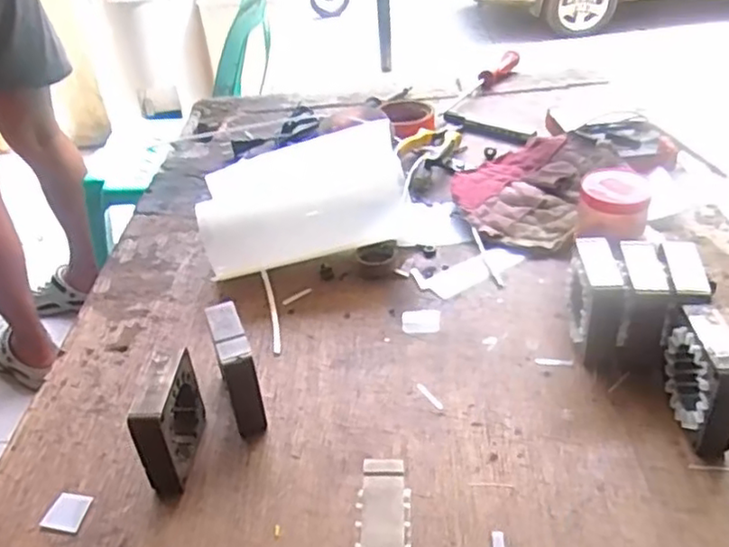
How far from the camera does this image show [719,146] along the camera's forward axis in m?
2.59

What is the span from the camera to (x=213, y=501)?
464 mm

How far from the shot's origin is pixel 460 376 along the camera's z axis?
1.788 ft

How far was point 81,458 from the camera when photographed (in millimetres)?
501

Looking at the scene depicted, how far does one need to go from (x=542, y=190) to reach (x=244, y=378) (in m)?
0.41

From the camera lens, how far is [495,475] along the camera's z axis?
0.47 metres

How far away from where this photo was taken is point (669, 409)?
1.656 ft

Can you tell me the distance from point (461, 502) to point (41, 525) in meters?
0.29

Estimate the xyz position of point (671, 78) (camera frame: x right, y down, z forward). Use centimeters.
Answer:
(112.2, -71.3, 256.4)

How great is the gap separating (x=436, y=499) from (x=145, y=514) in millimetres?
199

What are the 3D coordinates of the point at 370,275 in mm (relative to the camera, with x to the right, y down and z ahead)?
(5, 2, 665)

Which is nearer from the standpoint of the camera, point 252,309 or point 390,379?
point 390,379

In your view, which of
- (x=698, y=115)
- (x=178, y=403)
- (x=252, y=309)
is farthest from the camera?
(x=698, y=115)

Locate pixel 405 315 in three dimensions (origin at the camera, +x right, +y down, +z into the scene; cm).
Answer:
(3.6, 3.7, 61.0)

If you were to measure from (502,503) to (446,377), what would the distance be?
0.12 meters

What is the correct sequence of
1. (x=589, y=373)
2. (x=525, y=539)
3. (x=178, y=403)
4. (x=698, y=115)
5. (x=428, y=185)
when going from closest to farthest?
1. (x=525, y=539)
2. (x=178, y=403)
3. (x=589, y=373)
4. (x=428, y=185)
5. (x=698, y=115)

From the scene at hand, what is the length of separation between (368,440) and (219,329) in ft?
0.45

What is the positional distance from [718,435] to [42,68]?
1.33 metres

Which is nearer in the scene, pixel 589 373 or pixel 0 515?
pixel 0 515

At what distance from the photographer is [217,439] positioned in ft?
1.67

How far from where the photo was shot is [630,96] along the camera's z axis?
257.7 centimetres

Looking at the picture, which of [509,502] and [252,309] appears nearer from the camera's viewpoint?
[509,502]

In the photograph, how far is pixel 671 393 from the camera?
0.51 meters
